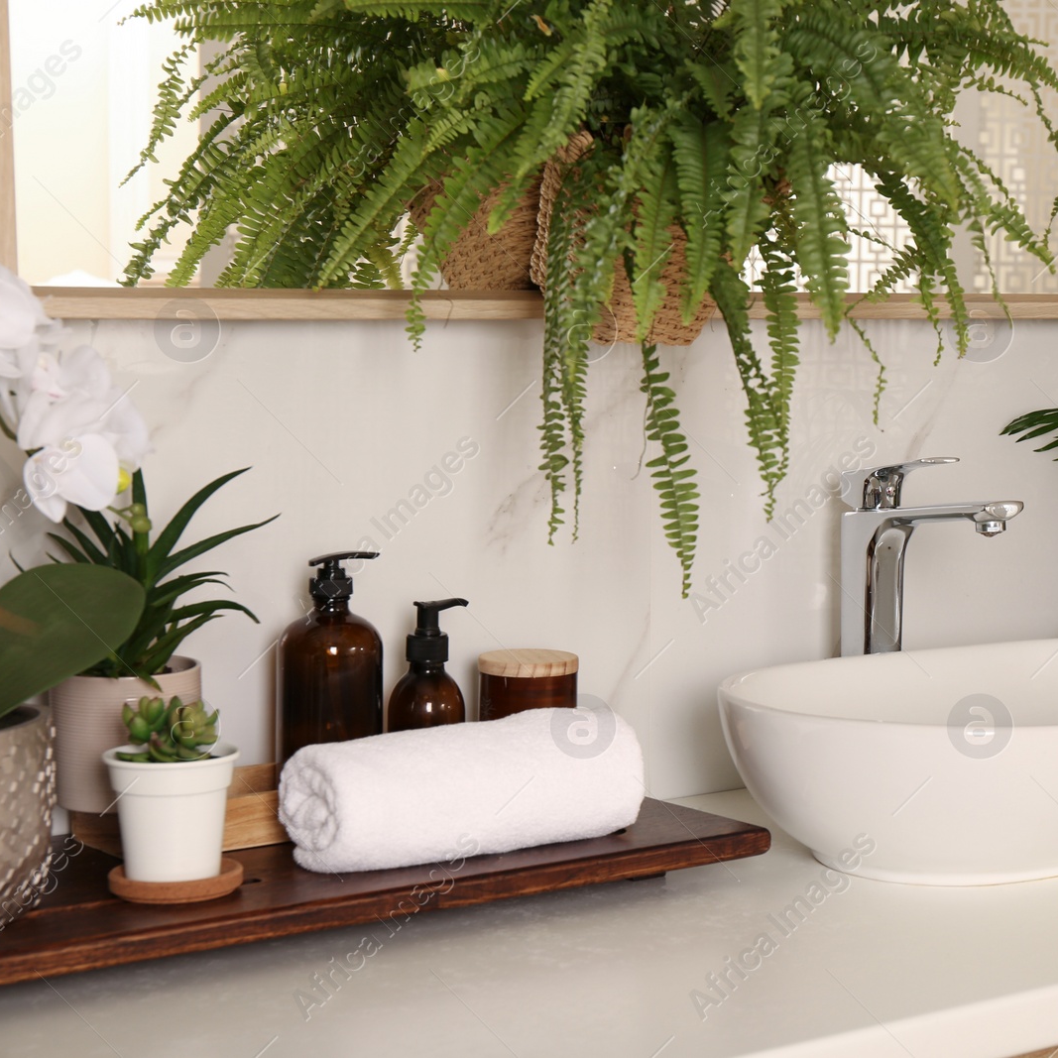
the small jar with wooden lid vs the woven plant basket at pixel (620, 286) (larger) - the woven plant basket
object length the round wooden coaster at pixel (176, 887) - 9 cm
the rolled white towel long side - 27 cm
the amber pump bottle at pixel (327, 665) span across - 8 cm
